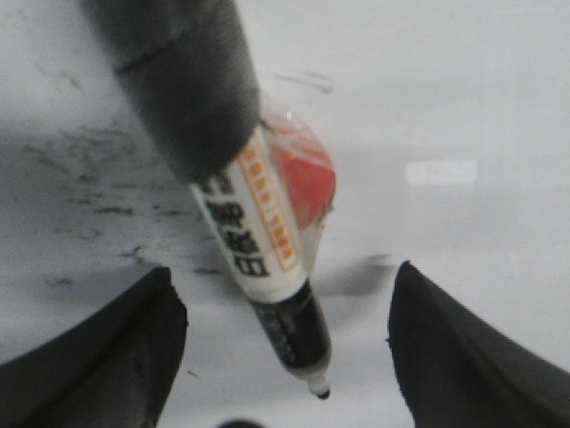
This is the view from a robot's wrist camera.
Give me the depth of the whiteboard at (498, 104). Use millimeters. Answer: approximately 99 mm
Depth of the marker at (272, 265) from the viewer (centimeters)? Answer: approximately 9.0 cm
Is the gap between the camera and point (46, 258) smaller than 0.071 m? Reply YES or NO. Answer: NO
